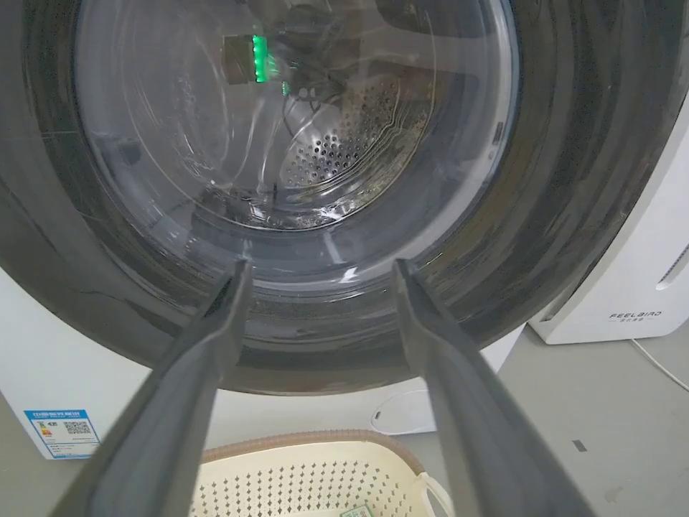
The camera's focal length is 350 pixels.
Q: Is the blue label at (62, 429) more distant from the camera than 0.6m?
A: No
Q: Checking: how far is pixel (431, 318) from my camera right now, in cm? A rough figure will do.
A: Roughly 8cm
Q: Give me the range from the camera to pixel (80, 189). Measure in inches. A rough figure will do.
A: Roughly 9in
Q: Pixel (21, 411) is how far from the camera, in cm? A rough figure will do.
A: Roughly 37cm
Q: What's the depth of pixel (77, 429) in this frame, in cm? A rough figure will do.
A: Roughly 40cm
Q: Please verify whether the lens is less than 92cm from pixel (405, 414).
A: Yes
